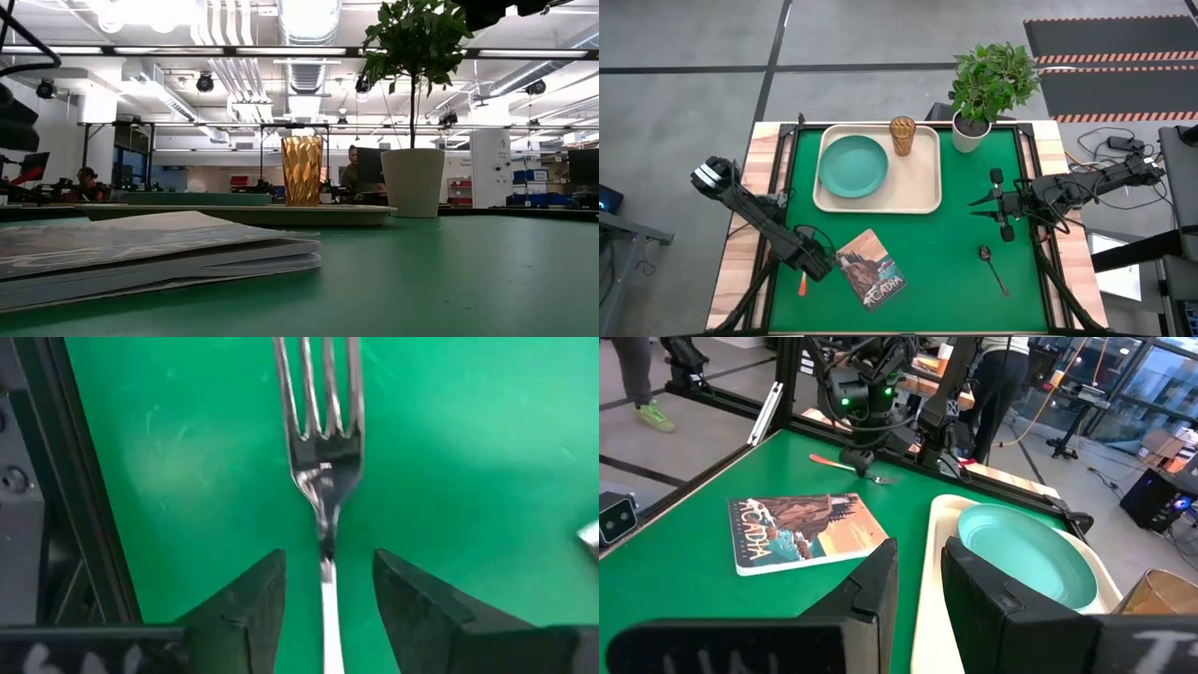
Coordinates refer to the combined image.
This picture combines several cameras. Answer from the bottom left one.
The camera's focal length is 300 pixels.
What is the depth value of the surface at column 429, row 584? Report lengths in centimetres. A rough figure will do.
roughly 8 centimetres

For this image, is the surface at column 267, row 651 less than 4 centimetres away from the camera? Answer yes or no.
no

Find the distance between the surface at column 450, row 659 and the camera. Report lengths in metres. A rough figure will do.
roughly 0.06 metres

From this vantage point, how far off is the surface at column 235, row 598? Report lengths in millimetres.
roughly 67 millimetres

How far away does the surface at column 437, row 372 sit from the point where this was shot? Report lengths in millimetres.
roughly 108 millimetres

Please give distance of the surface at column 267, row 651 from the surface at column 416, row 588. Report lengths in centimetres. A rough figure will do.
roughly 4 centimetres

